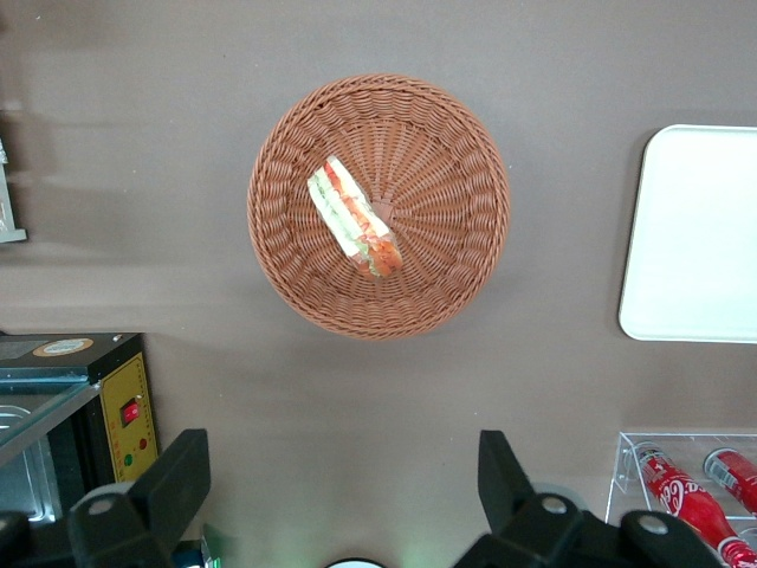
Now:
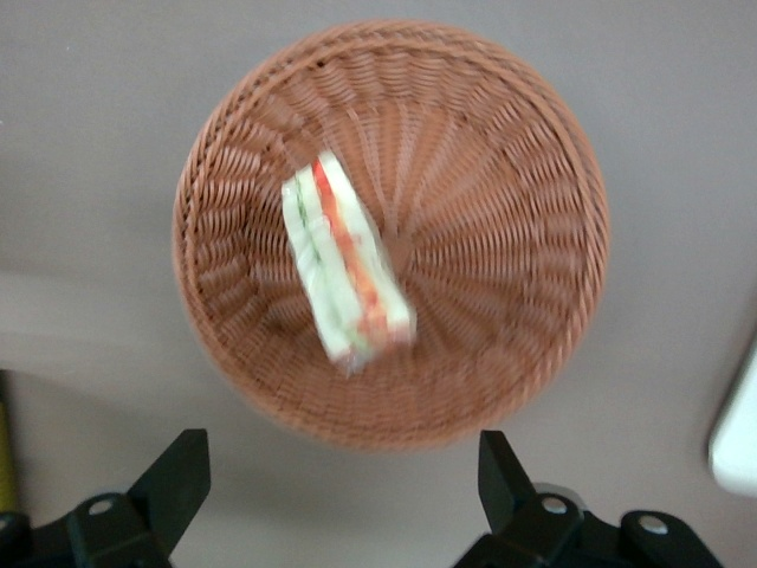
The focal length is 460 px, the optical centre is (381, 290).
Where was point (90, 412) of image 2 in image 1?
[197, 354]
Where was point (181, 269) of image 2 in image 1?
[254, 237]
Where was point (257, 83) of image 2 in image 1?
[287, 122]
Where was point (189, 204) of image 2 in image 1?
[256, 196]
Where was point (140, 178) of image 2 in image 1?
[219, 191]
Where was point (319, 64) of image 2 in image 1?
[321, 106]
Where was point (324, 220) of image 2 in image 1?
[335, 192]
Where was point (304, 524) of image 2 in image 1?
[350, 419]
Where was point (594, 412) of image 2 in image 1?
[534, 305]
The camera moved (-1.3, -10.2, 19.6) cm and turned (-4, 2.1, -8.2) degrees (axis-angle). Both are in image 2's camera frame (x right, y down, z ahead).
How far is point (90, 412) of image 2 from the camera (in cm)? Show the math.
In image 1: (197, 354)
Lens distortion: small
With the camera's turn undone = (197, 354) rotated by (4, -2.1, 8.2) degrees = (173, 294)
Parallax in y = 294 - 412 = -118 px
Pixels from centre = 294 - 290 = 4 px
Depth = (focal length * move down - pixels from centre * move ahead) / parallax = (460 * (-10.2) - 4 * 19.6) / (-118) = (-4692 - 78.4) / (-118) = -4770.4 / (-118) = 40.4 cm
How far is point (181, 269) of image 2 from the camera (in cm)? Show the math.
In image 1: (254, 237)
Lens distortion: small
With the camera's turn undone = (254, 237) rotated by (4, -2.1, 8.2) degrees = (245, 184)
Parallax in y = 184 - 269 = -85 px
Pixels from centre = 184 - 290 = -106 px
Depth = (focal length * move down - pixels from centre * move ahead) / parallax = (460 * (-10.2) - (-106) * 19.6) / (-85) = (-4692 - (-2077.6)) / (-85) = -2614.4 / (-85) = 30.8 cm
